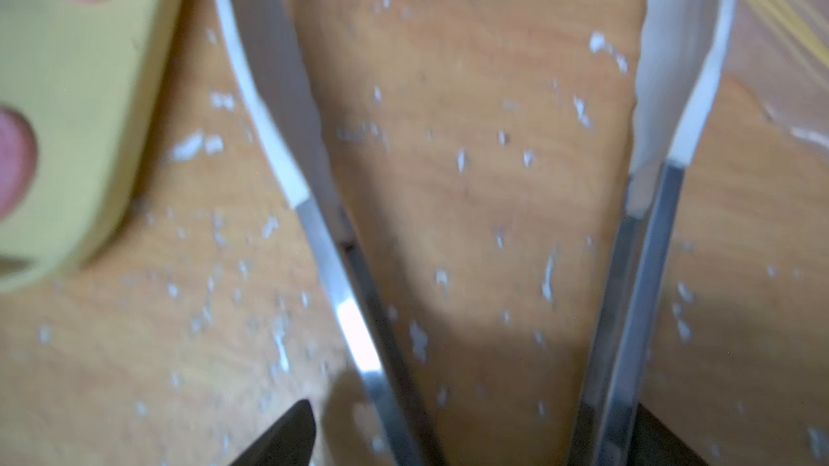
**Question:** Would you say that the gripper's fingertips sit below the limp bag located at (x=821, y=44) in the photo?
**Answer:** Yes

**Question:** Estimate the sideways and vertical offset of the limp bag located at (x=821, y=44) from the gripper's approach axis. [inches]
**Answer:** 4.7 inches to the right / 3.6 inches up

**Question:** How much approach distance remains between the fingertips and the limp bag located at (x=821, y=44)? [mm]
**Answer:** Around 61 millimeters

